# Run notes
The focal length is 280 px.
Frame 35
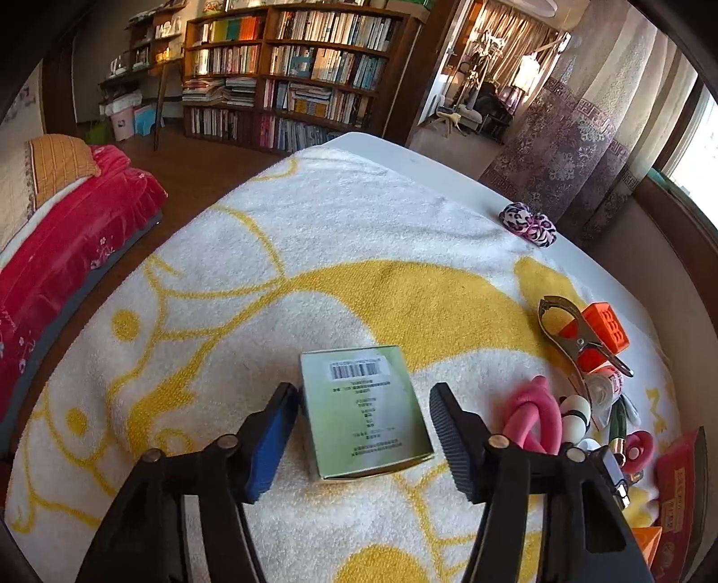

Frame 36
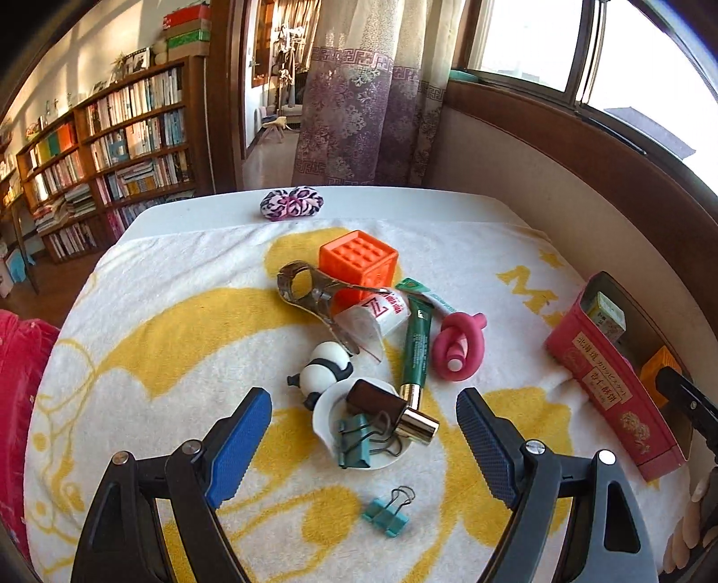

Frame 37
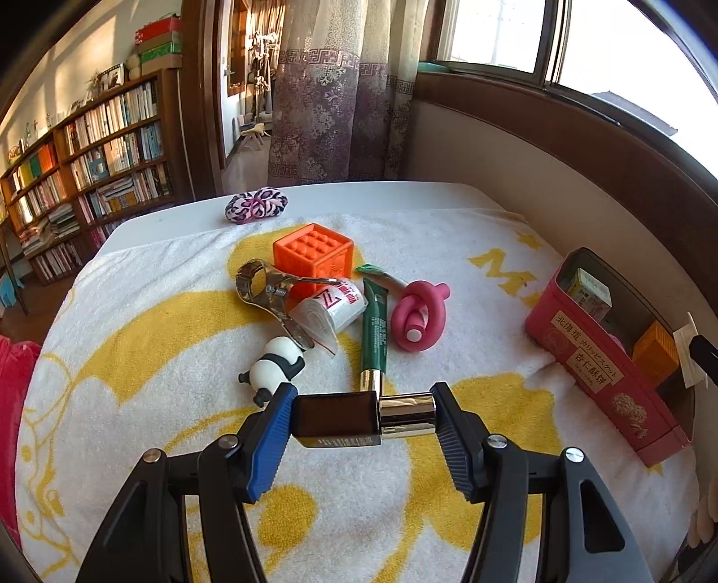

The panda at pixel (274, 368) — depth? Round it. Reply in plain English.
Approximately 18 centimeters.
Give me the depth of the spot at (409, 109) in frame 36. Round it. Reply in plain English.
Depth: 69 centimeters.
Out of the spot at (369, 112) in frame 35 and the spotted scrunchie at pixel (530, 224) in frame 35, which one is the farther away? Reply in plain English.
Looks like the spot at (369, 112) in frame 35.
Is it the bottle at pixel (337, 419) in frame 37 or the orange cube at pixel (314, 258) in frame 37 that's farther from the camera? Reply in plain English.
I think the orange cube.
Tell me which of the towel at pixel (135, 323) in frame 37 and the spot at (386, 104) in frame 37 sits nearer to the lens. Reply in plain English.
Going with the towel at pixel (135, 323) in frame 37.
